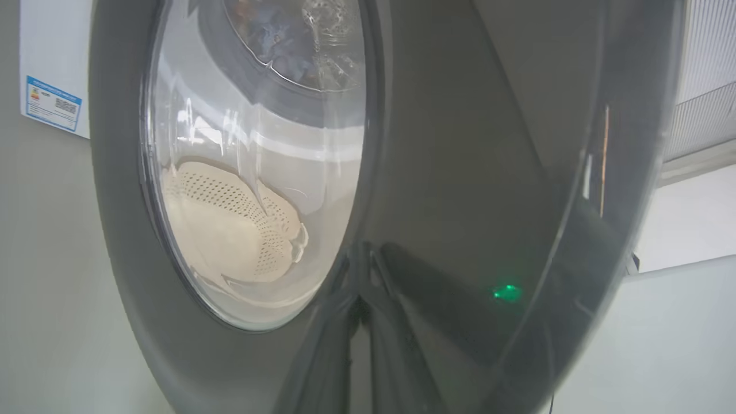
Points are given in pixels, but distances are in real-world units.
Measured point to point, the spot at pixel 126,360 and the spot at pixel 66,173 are 33.7 centimeters apart.
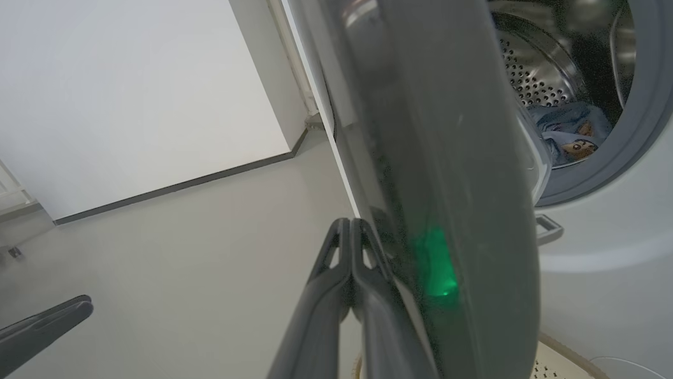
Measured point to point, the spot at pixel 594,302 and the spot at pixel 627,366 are 9.0 centimeters apart.
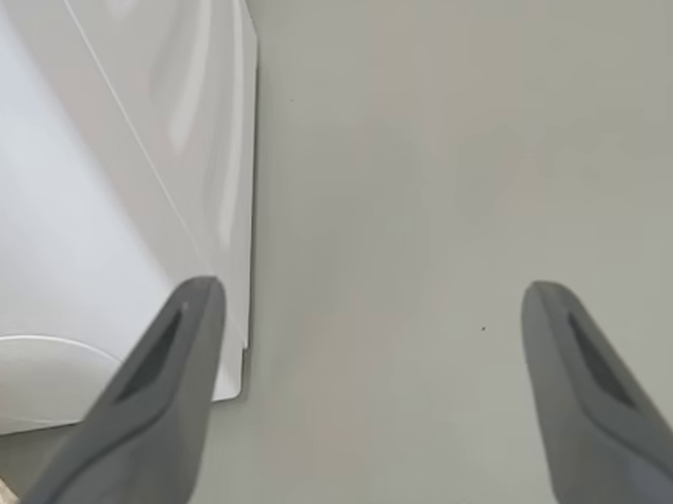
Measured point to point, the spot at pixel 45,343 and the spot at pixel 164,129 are 13.7 centimeters apart.
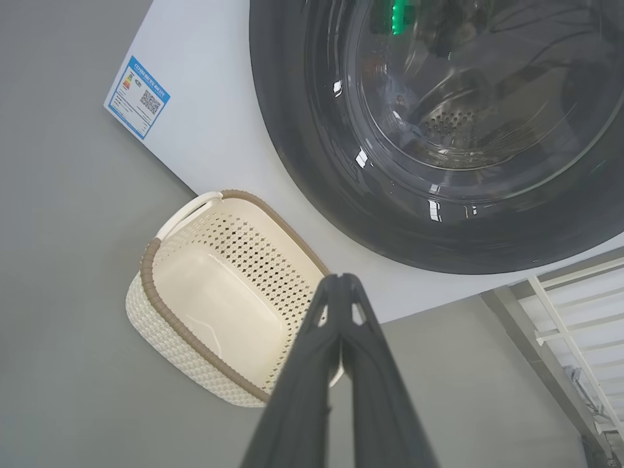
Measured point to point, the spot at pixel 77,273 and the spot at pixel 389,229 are 39.1 centimeters apart.
